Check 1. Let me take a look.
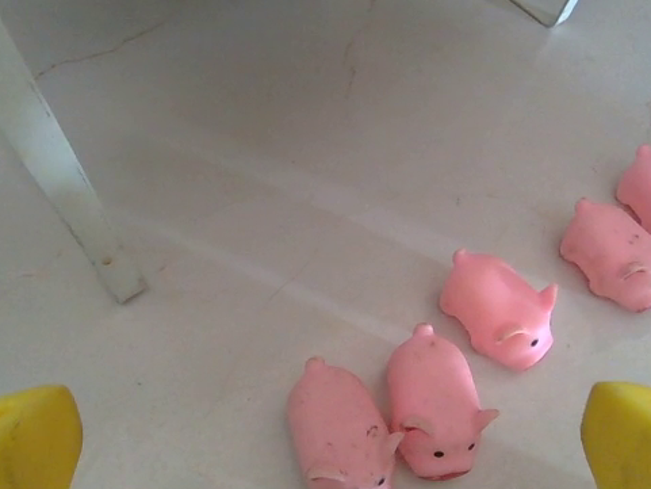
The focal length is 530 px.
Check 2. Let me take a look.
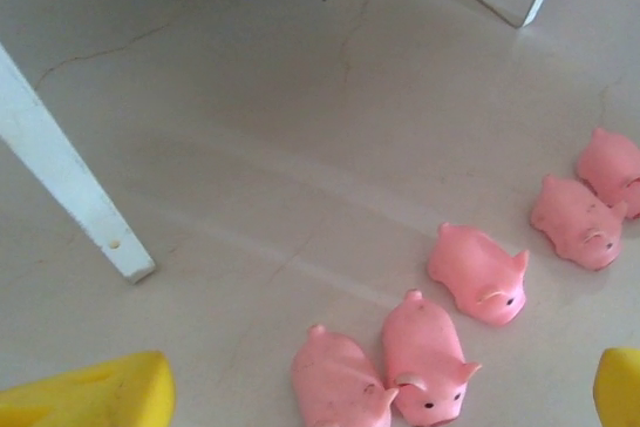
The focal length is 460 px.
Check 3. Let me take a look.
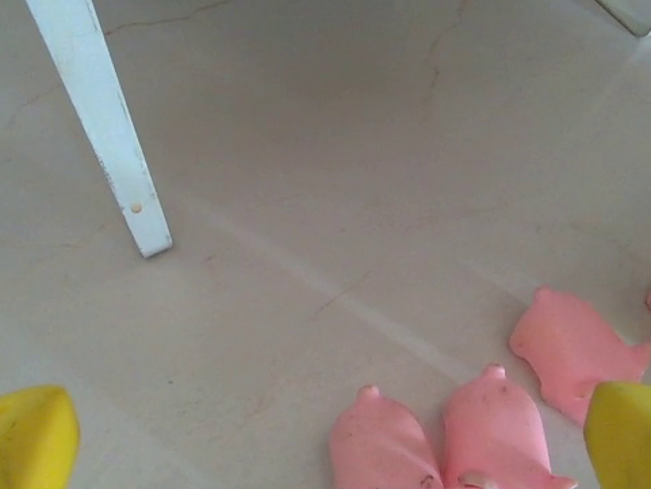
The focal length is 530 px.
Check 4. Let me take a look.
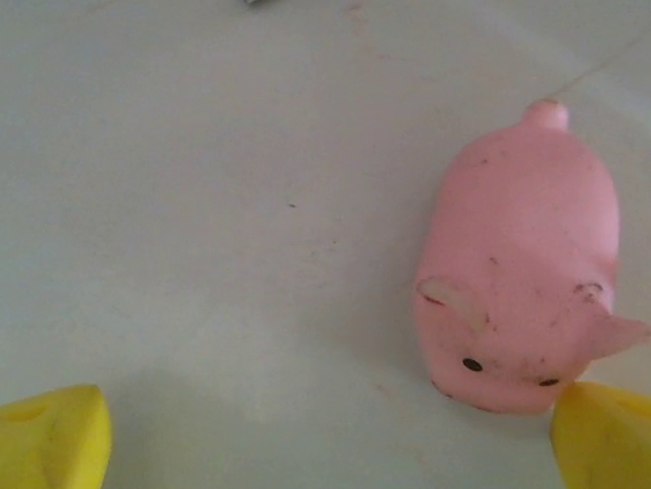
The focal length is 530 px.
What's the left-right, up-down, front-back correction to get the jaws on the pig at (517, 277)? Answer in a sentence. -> The hand-frame displacement from the fingertips to the pig at (517, 277) is 2.7 cm right, 3.0 cm up and 0.3 cm back.
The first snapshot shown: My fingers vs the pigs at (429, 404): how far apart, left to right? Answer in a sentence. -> The lateral shift required before the jaws line up with the pigs at (429, 404) is 3.3 cm right.
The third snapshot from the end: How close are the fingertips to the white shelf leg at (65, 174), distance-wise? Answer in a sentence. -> Measured from the fingertips, the white shelf leg at (65, 174) is 10.5 cm away.
